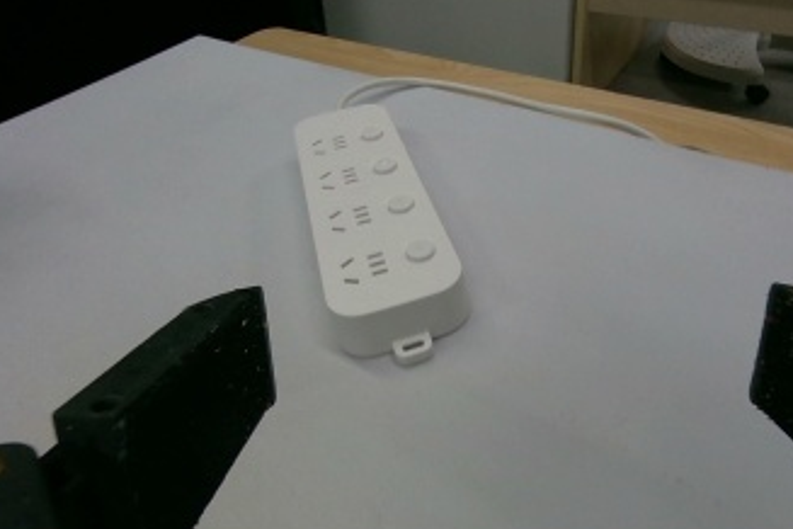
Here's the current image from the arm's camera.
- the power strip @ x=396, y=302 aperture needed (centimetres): 6.7
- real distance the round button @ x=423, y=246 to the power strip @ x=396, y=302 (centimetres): 3.7
